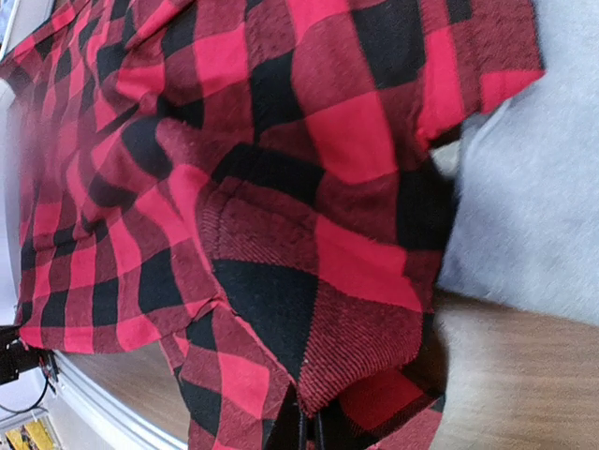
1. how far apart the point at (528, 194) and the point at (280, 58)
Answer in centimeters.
Around 13.2 cm.
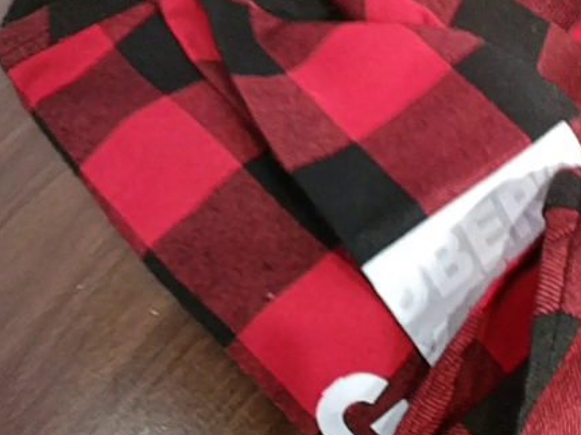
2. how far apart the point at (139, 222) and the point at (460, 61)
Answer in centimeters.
Around 11.0 cm.
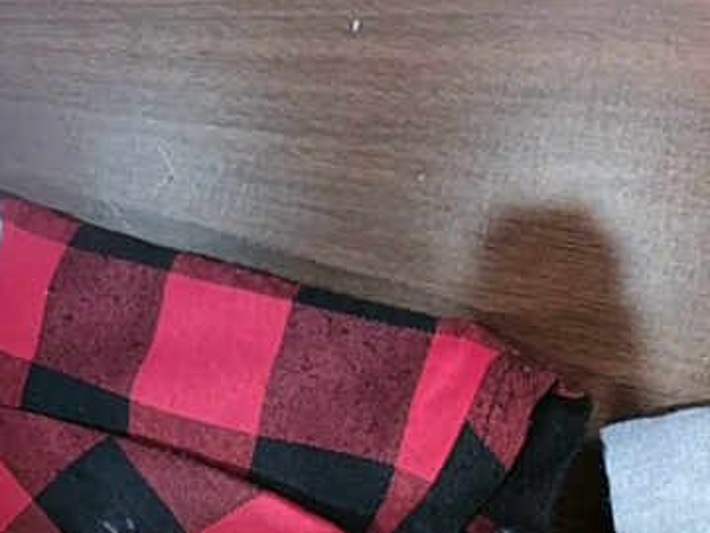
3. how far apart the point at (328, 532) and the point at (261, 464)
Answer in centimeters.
Around 2.6 cm.
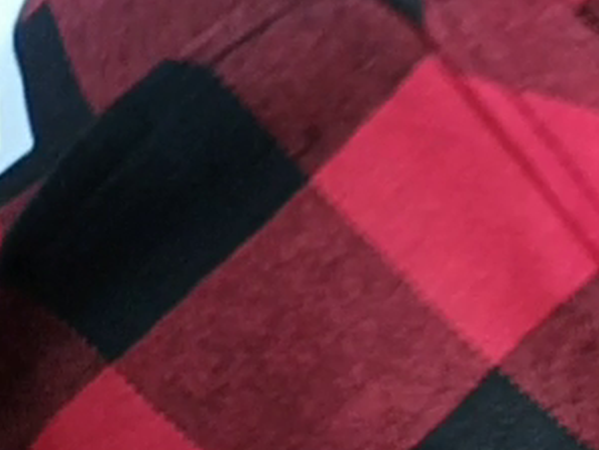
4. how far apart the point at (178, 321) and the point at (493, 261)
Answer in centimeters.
Around 4.5 cm.
